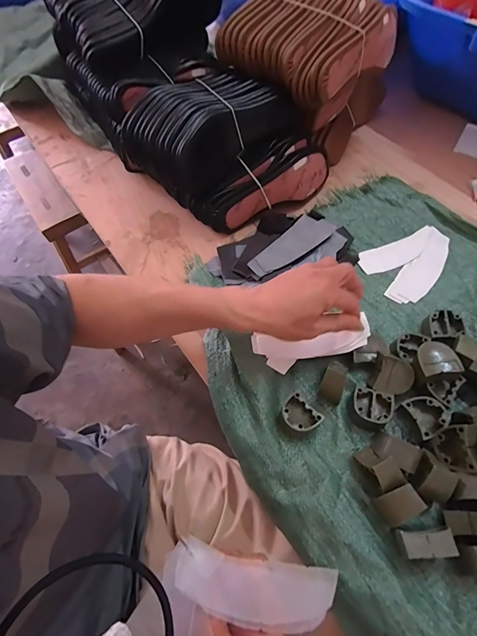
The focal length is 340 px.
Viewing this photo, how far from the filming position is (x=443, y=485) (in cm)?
32.3

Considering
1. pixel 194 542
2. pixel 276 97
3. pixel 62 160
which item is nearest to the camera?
pixel 194 542

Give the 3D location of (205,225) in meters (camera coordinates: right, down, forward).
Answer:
(-0.056, -0.156, 0.566)

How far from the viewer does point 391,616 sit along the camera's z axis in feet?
0.979

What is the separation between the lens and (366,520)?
0.342 m

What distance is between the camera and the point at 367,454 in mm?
361

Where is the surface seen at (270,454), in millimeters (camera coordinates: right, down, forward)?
(35, 151, 373)

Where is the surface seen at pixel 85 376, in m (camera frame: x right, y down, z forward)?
(-0.562, 0.216, 1.235)

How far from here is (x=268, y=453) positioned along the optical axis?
1.225ft

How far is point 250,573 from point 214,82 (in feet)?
2.103

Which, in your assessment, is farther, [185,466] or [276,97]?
[276,97]

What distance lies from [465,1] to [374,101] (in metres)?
0.217

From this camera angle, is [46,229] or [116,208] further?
[46,229]

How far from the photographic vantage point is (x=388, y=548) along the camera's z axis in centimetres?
32.8

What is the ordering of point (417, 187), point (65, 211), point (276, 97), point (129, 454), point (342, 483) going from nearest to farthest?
point (342, 483)
point (129, 454)
point (276, 97)
point (417, 187)
point (65, 211)

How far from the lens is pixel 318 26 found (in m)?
0.499

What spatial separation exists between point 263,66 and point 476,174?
1.335 feet

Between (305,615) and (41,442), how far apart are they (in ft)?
0.806

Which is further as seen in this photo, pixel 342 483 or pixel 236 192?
pixel 236 192

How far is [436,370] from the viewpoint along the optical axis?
0.376 metres

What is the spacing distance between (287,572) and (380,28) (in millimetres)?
683

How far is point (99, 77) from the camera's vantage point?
22.33 inches

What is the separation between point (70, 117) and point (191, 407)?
899 millimetres
